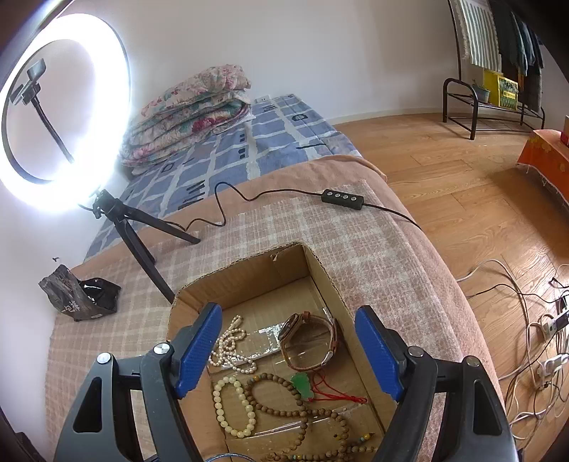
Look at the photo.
1. Which sits closer to the camera, the spot at pixel (199, 399) or the spot at pixel (166, 243), in this frame?
The spot at pixel (199, 399)
2. How far is the spot at pixel (293, 255) from me, looking through this camera, in mm? No need to be exact.
234mm
3. The spot at pixel (429, 257) — depth, in mm? No need to be exact.
247mm
4. From where the camera is, is the spot at pixel (337, 167) the more distant one compared to the spot at pixel (418, 184)?
No
5. What's the depth of the spot at pixel (262, 341) in this frame, in mm? No need to be exact.
223mm
